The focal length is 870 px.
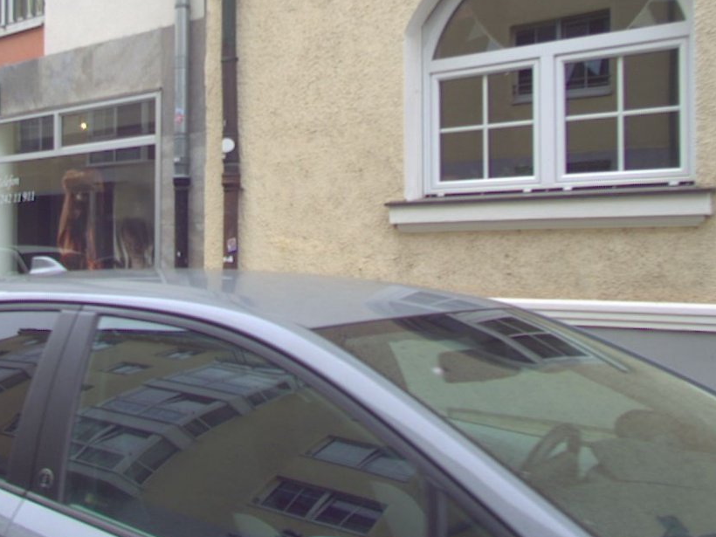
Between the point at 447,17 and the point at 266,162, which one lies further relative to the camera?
the point at 266,162

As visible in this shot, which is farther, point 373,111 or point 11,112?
point 11,112

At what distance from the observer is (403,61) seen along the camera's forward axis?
5.96 meters

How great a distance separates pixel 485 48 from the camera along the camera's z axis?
5.88 meters

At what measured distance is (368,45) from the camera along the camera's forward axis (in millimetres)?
6065

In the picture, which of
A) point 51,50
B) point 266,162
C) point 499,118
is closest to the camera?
point 499,118

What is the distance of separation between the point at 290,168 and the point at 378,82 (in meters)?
0.89

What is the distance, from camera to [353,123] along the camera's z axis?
6.13 meters

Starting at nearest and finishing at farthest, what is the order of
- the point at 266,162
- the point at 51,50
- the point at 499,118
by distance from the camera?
the point at 499,118 → the point at 266,162 → the point at 51,50

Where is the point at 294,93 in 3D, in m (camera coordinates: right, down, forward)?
(-0.46, -1.24, 6.37)

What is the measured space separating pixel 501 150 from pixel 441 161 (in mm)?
384

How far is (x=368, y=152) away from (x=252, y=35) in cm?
136

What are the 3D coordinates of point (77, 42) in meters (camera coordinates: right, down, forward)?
(-2.53, -2.01, 7.57)

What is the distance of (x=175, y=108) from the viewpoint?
6.97 metres

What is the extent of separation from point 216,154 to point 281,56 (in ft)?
2.94

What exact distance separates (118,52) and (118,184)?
52.5 inches

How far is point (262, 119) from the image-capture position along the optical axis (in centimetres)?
650

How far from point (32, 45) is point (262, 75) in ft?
9.23

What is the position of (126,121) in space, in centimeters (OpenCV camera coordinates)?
(-225, -140, 825)

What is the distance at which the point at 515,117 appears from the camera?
5.85 m

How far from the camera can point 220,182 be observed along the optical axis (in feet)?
21.9

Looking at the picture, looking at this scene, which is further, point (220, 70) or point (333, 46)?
point (220, 70)

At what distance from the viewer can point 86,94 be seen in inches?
294
